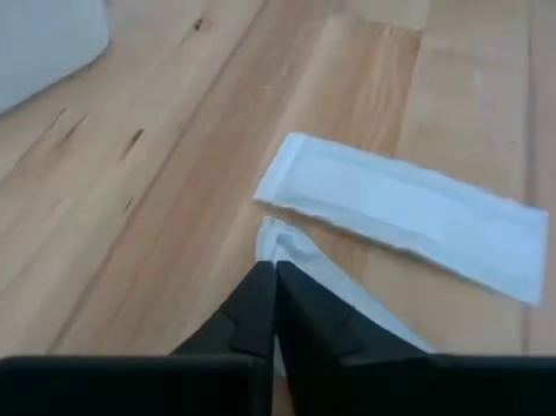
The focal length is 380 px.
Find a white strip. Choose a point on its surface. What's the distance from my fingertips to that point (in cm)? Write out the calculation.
Where the fingertips would meet: pixel (276, 281), depth: about 11.0 cm
White strip: pixel (388, 200), depth: about 12.8 cm
Ahead = object depth - fingertip depth = 12.8 - 11.0 = 1.8 cm
Right of the fingertips: about 3.9 cm
Down from the fingertips: about -2.4 cm
Distance = sqrt(ahead^2 + right^2 + down^2) = sqrt(1.8^2 + 3.9^2 + (-2.4)^2) = 4.9 cm
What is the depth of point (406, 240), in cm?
12.0
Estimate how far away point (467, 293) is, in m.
0.110
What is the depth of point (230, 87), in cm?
16.1
